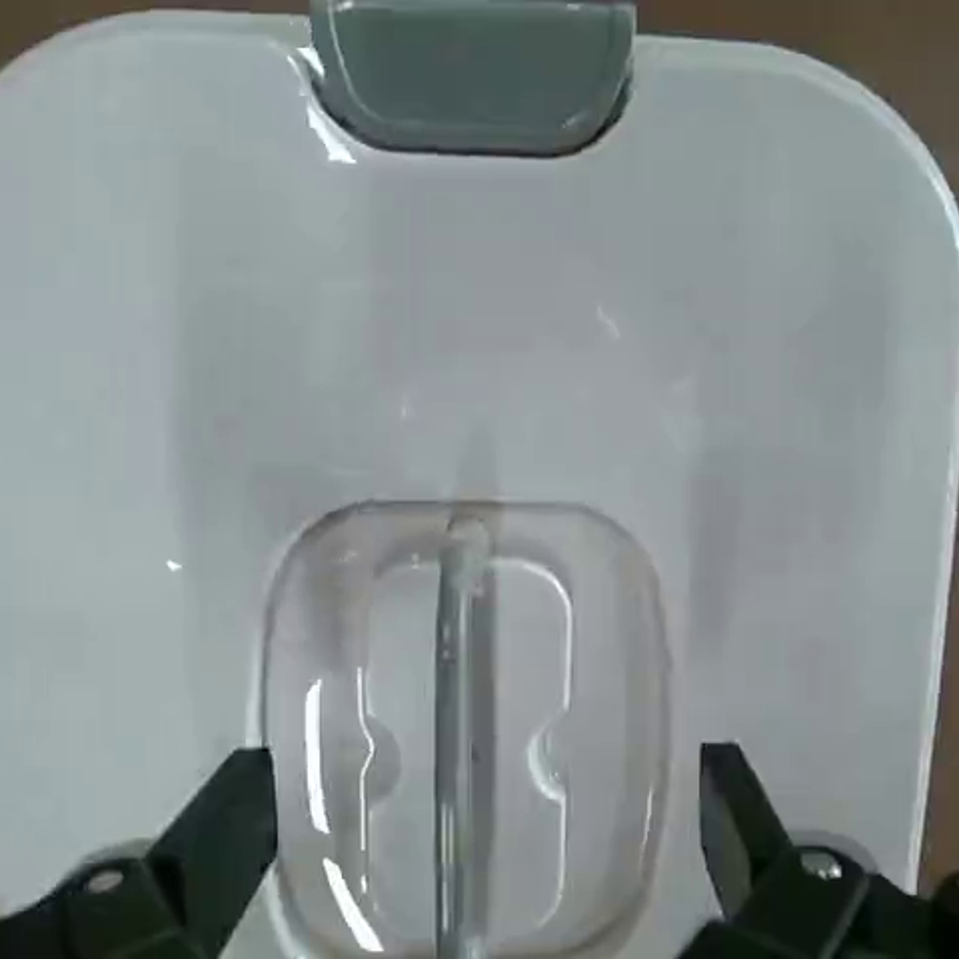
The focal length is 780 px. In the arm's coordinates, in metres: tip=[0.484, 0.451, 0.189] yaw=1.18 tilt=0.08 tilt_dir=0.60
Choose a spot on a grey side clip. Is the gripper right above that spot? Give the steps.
Grey side clip: pixel (522, 78)
Where the gripper would land: (492, 702)
Gap right in the picture: about 0.009 m
Gap up in the picture: about 0.133 m
Picture right, in the arm's axes = (cos(yaw), sin(yaw)) = (cos(1.18), sin(1.18)) = (0.381, 0.925)
Picture up, in the arm's axes = (-sin(yaw), cos(yaw)) = (-0.925, 0.381)
Move = gap right * picture right + gap up * picture up = 0.009 * (0.381, 0.925) + 0.133 * (-0.925, 0.381) = (-0.120, 0.059) m
Goal = tip + move = (0.484, 0.451) + (-0.120, 0.059) = (0.364, 0.510) m
Length of the move = sqrt((-0.120)^2 + 0.059^2) = 0.134 m
Lined up (within 0.02 m)? 0.134 >= 0.02, so no
